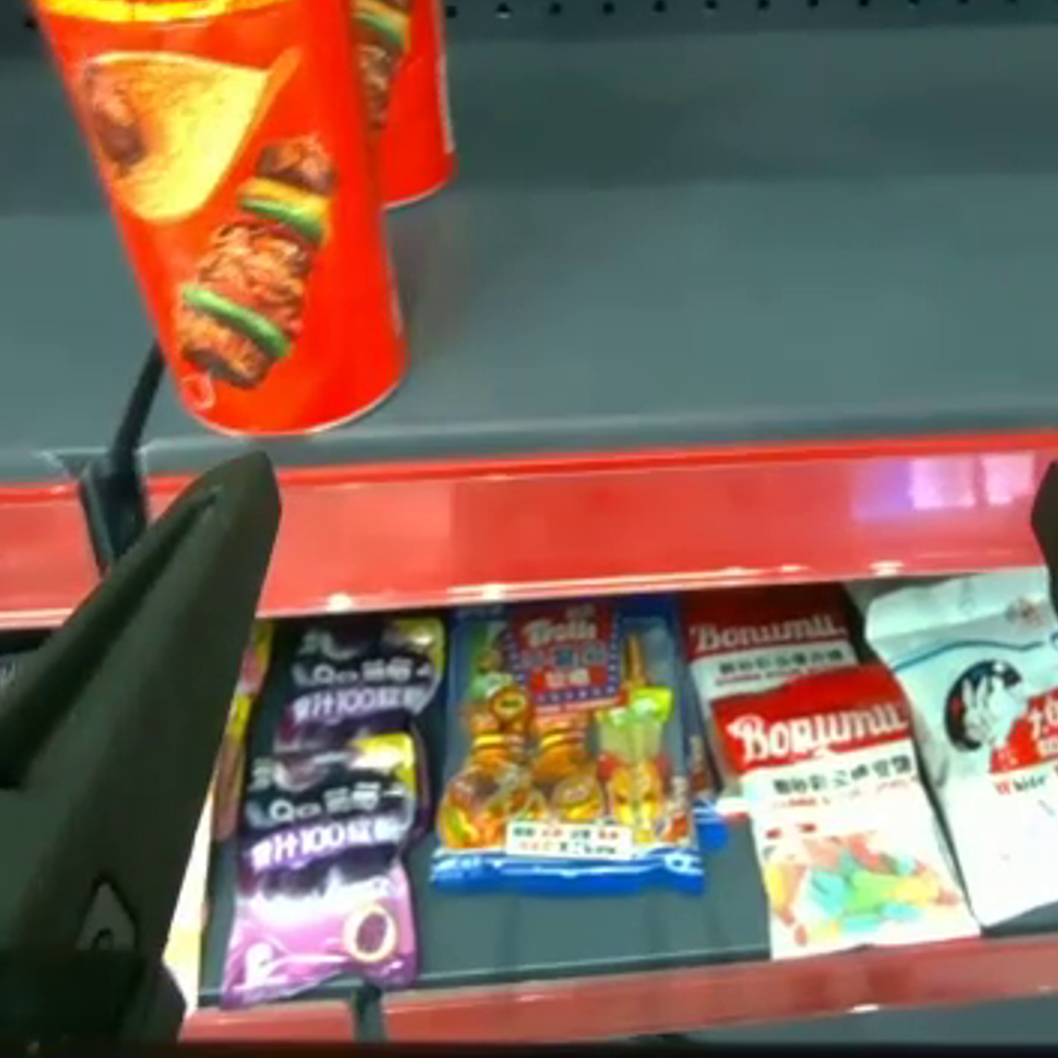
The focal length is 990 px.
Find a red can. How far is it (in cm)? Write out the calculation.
Location: (232, 190)
Opposite edges: (115, 215), (375, 171)
Size in the image = sqrt((375 - 115)^2 + (215 - 171)^2) = 264 px
Actual size: about 6.0 cm
Depth = focal length * actual size / size in the image = 990 * 6.0 / 264 = 22.5 cm
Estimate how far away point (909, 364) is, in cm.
28.6
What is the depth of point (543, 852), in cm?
57.6
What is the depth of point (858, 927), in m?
0.574
